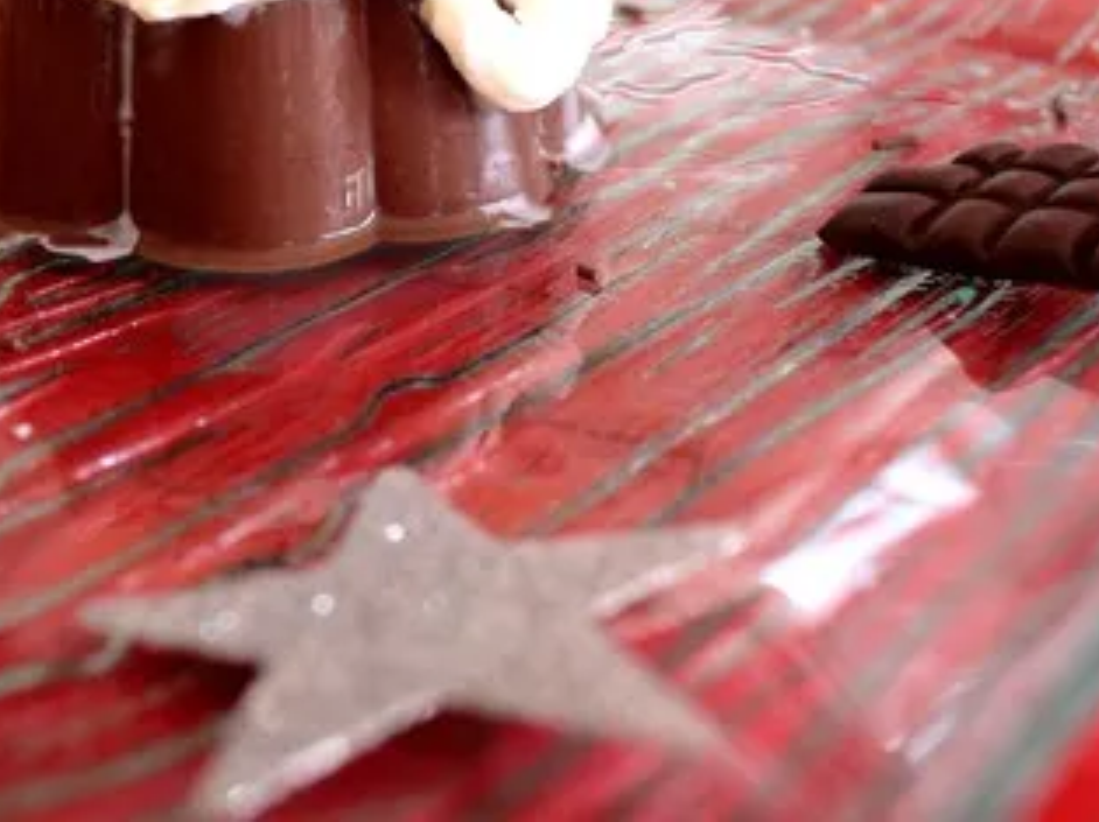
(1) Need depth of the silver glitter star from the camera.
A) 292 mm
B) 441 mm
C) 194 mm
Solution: A)
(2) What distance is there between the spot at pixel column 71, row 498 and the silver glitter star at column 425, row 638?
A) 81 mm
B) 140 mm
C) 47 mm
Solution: C)
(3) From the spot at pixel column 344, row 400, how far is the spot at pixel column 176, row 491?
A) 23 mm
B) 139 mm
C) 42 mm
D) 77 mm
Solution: A)
